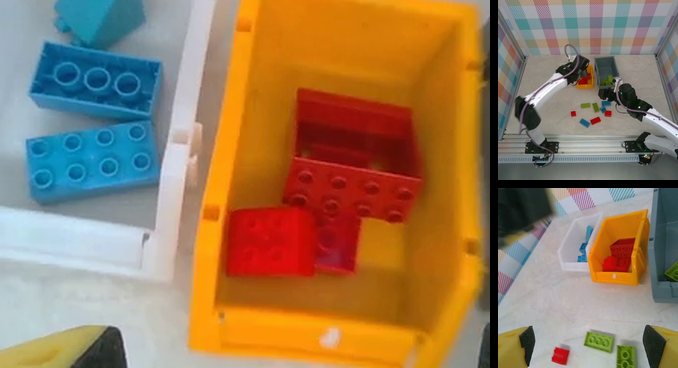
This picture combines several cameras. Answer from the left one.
Query: How far would the fingers have to move in a straight line to touch the orange bin @ [307, 338]?
A) 9.0 centimetres
B) 19.0 centimetres
Result: B
